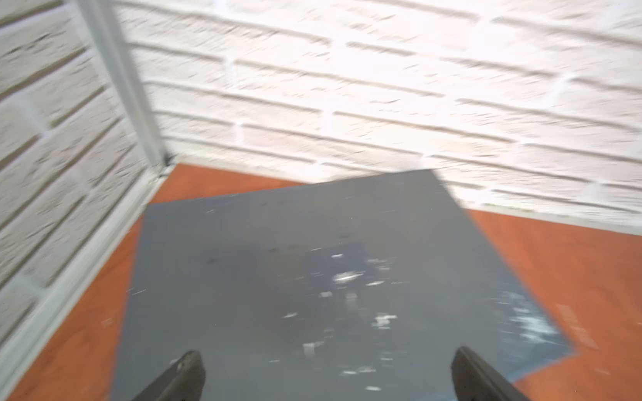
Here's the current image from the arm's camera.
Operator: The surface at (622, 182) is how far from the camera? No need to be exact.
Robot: About 42 cm from the camera.
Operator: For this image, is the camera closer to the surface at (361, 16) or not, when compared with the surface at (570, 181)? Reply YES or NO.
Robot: YES
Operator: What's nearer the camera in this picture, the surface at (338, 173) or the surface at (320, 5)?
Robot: It's the surface at (320, 5).
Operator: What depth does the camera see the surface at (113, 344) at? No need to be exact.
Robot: It's about 27 cm away.
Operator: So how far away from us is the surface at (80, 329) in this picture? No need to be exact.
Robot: Close to 28 cm.
